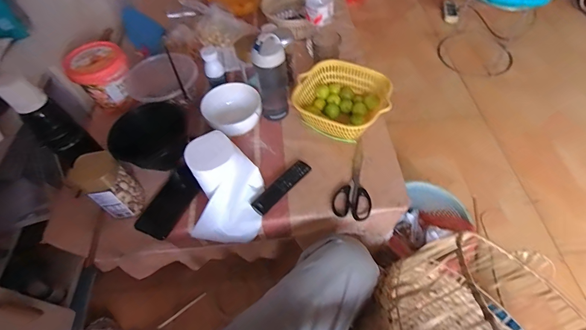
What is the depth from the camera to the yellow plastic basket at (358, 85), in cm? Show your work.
Edge pixels: (290, 100), (391, 100)
Real size parallel to the image plane ≈ 23.6 cm
Size in the image = 391 - 290 = 101 px
Focal length ≈ 320 px
Depth = focal length · real size / size in the image = 320 · 23.6 / 101 = 74.8 cm
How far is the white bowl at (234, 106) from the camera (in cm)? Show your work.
Edge pixels: (200, 109), (262, 109)
Real size parallel to the image plane ≈ 14.7 cm
Size in the image = 262 - 200 = 62 px
Depth = focal length · real size / size in the image = 320 · 14.7 / 62 = 75.9 cm
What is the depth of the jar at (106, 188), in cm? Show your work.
Edge pixels: (79, 156), (138, 215)
Real size parallel to the image plane ≈ 15.9 cm
Size in the image = √((138 - 79)² + (215 - 156)²) = 83 px
Depth = focal length · real size / size in the image = 320 · 15.9 / 83 = 61.3 cm
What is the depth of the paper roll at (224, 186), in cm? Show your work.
Edge pixels: (219, 131), (220, 242)
Real size parallel to the image plane ≈ 21.6 cm
Size in the image = √((220 - 219)² + (242 - 131)²) = 111 px
Depth = focal length · real size / size in the image = 320 · 21.6 / 111 = 62.3 cm
